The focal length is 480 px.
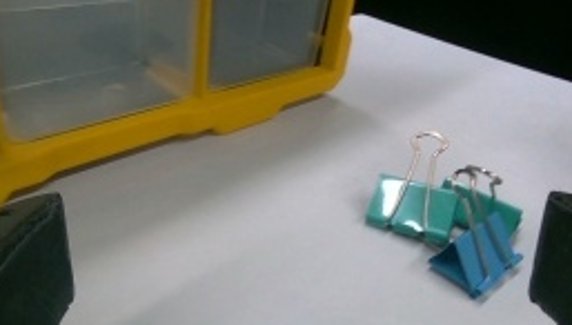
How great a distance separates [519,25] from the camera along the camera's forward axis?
32.68 inches

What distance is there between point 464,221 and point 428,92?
0.684 ft

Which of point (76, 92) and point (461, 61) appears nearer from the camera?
point (76, 92)

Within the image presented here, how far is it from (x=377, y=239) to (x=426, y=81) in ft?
0.834

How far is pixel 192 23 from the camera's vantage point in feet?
0.907

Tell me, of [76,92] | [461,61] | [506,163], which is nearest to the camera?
[76,92]

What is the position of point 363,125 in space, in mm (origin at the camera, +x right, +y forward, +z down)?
(57, 362, -27)

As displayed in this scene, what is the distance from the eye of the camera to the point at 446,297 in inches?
8.67

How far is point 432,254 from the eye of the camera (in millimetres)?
245

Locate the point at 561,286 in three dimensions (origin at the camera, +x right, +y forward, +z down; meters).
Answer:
(0.047, 0.085, 0.021)

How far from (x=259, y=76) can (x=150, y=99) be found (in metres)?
0.089

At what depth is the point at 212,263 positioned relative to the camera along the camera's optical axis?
215 millimetres

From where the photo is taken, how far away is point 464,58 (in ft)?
1.768

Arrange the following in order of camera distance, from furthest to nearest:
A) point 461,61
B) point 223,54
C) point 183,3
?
point 461,61 → point 223,54 → point 183,3

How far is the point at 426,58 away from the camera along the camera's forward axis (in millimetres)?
523

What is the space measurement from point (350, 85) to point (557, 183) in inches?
6.99

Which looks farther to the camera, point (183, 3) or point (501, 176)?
point (501, 176)

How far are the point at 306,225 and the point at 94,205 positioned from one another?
10.8cm

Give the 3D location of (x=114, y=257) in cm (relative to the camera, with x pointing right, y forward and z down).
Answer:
(-7.6, 20.8, 4.2)

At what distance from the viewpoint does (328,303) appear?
206mm

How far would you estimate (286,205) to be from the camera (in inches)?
10.33

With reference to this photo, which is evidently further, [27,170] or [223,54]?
[223,54]

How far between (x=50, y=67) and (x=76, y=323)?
0.124m
